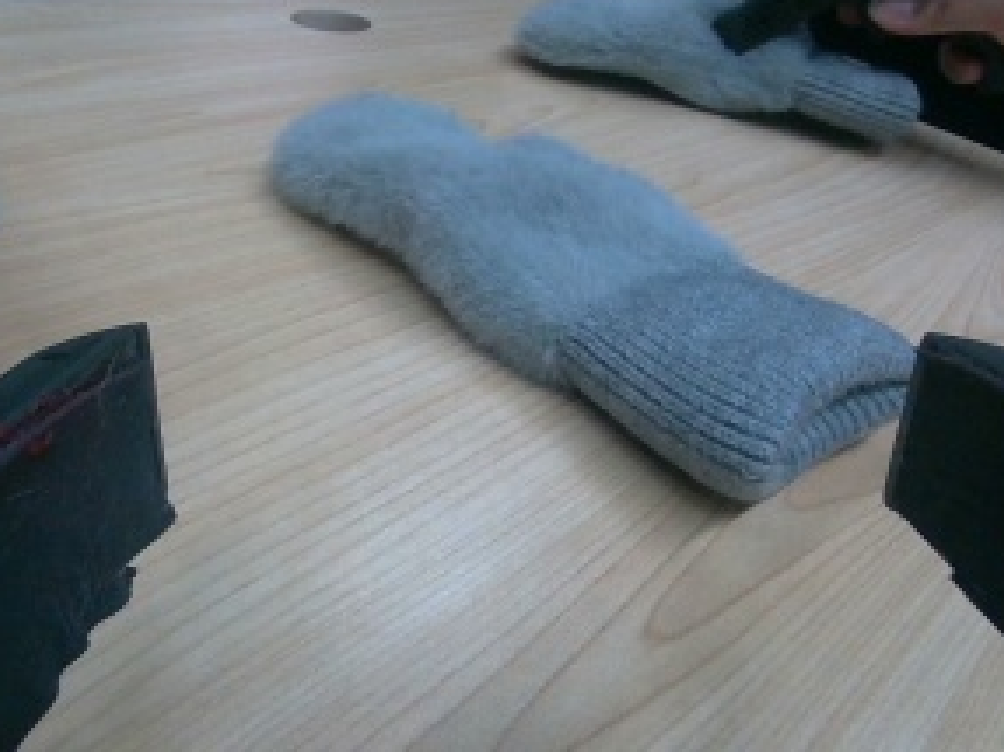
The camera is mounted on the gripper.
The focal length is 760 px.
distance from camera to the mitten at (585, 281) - 0.219 m
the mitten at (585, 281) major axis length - 0.208 m
